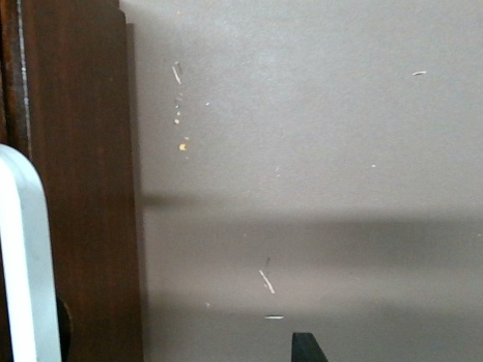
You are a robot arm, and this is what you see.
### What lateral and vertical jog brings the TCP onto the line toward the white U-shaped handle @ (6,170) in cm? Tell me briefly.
4.2 cm left and 7.2 cm up, then it's aligned.

